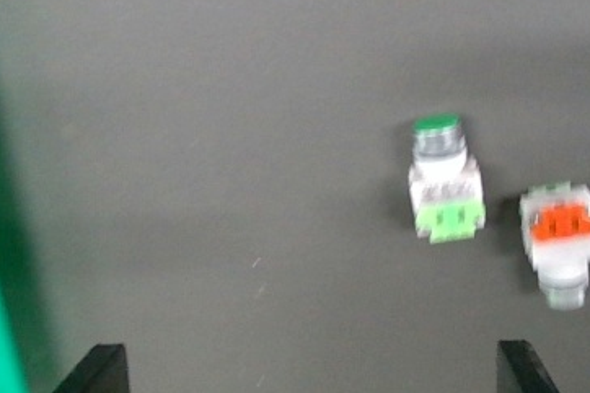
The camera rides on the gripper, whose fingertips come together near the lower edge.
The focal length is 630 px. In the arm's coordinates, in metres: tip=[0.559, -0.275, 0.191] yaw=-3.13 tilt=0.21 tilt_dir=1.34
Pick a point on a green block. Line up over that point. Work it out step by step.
Green block: pixel (445, 186)
Going straight down, the gripper lands at: (354, 153)
Error right in the picture ≈ 0.049 m
Error up in the picture ≈ -0.009 m
Picture right, in the arm's axes = (cos(yaw), sin(yaw)) = (cos(-3.13), sin(-3.13)) = (-1.000, -0.012)
Picture up, in the arm's axes = (-sin(yaw), cos(yaw)) = (0.012, -1.000)
Move = error right * picture right + error up * picture up = 0.049 * (-1.000, -0.012) + (-0.009) * (0.012, -1.000) = (-0.049, 0.008) m
Target = tip + move = (0.559, -0.275) + (-0.049, 0.008) = (0.510, -0.267) m
Length of the move = sqrt((-0.049)^2 + 0.008^2) = 0.050 m
Lined up before moving (within 0.02 m)? 0.050 >= 0.02, so no
